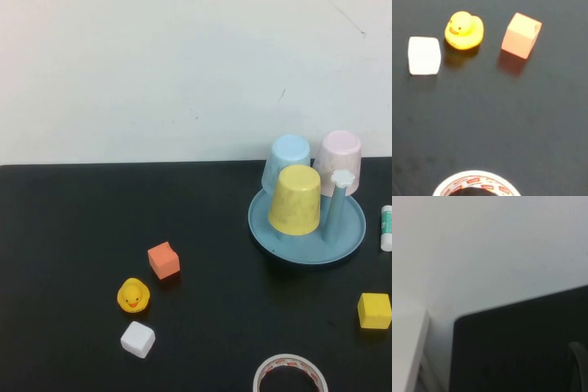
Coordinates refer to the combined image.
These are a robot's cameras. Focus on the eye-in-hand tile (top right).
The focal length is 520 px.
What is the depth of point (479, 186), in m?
0.494
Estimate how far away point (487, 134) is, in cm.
54.2
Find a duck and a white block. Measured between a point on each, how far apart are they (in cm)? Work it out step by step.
Duck: pixel (463, 30), depth ≈ 61.3 cm
White block: pixel (423, 54), depth ≈ 58.8 cm
Gap across the image ≈ 5.3 cm
Depth gap = 61.3 − 58.8 = 2.5 cm
Distance = √(gap across the image² + depth gap²) = √(5.3² + 2.5²) = 5.9 cm
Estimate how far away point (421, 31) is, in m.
0.621
